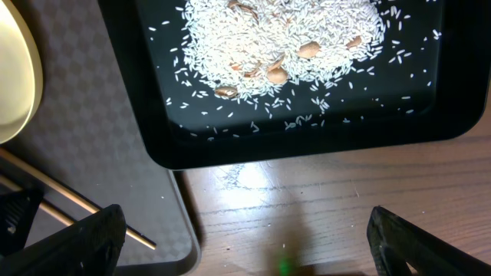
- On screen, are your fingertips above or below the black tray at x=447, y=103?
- below
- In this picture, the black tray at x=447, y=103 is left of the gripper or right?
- right
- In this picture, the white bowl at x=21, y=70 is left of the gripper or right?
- left
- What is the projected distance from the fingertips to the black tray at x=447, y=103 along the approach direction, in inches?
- approximately 5.2 inches
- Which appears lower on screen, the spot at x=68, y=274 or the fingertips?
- the spot at x=68, y=274
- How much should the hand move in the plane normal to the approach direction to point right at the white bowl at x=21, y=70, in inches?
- left: 8.7 inches, up: 1.2 inches
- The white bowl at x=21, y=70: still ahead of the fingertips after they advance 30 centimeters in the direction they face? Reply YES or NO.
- NO
